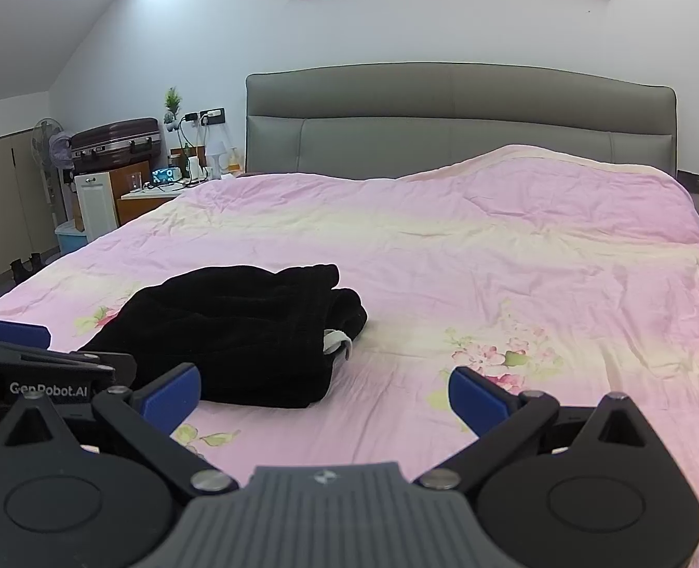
> How far is the point at [159, 175] from where the picture was taken?
1.91m
> how far away is the point at [253, 20] from the camera in this shot
1.54m
> What distance is the point at [626, 282] from the camera at?
0.53m
> For this image, determine the depth of the point at [24, 180].
2.21m
> Compute the depth of the point at [189, 36] in camera coordinates.
1.68m
> Depth reading at the point at [462, 158]?
1.34m
> what depth is the point at [50, 34] at
1.66m
